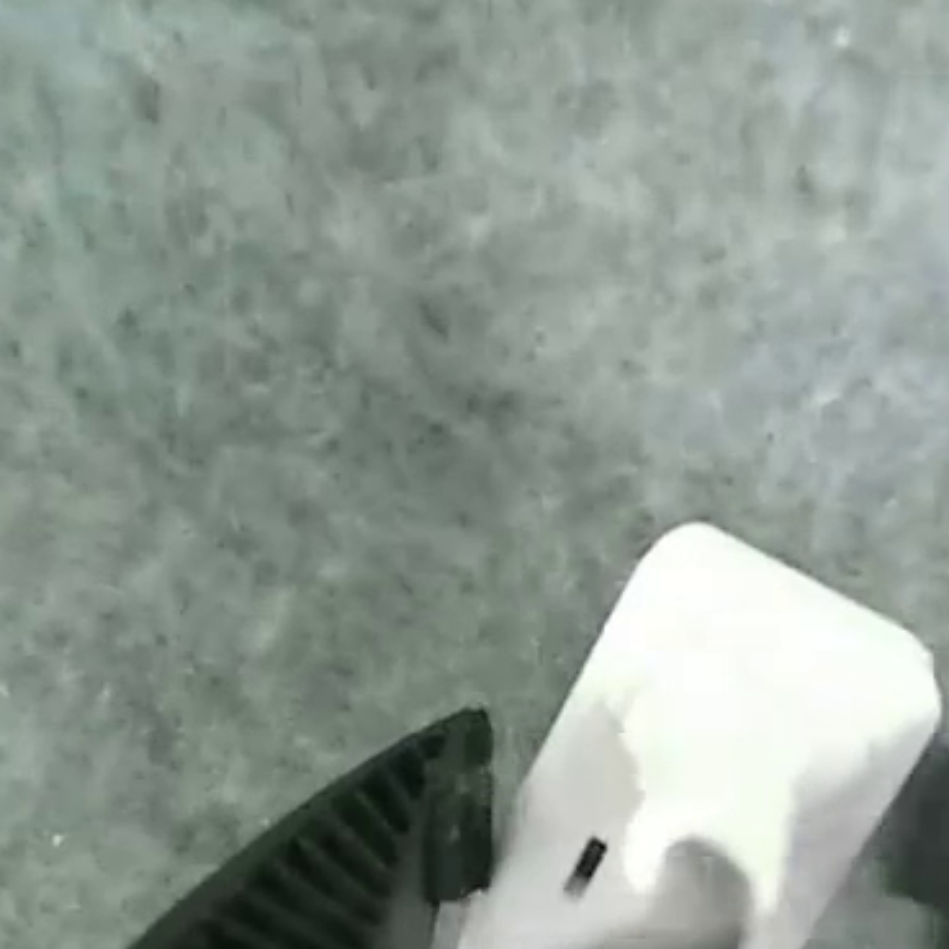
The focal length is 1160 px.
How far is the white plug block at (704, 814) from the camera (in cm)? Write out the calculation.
Physical size ≈ 3.3 cm
Endpoints: (550, 732), (838, 886)
Size in pixels = √((838 - 550)² + (886 - 732)²) = 327 px
Distance from the camera = focal length × physical size / size in pixels = 1160 × 3.3 / 327 = 11.7 cm
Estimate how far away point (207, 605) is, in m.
0.14
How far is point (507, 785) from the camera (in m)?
0.14
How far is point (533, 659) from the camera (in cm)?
13.2
